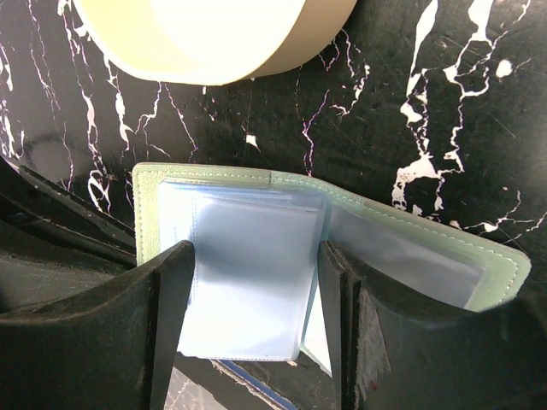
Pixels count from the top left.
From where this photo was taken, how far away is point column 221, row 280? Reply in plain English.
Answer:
In this image, the depth of point column 221, row 280 is roughly 6.2 inches.
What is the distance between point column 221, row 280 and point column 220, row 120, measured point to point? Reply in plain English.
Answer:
Point column 221, row 280 and point column 220, row 120 sit about 3.0 inches from each other.
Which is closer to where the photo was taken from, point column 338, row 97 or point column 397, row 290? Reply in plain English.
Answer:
Weighing point column 338, row 97 against point column 397, row 290 for camera distance, the nearer is point column 397, row 290.
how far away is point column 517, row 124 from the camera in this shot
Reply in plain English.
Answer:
Point column 517, row 124 has a depth from the camera of 4.0 inches.
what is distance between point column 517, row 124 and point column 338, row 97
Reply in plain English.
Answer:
The real-world distance between point column 517, row 124 and point column 338, row 97 is approximately 2.3 inches.
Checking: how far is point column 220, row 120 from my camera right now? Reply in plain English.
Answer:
Point column 220, row 120 has a depth from the camera of 6.4 inches.
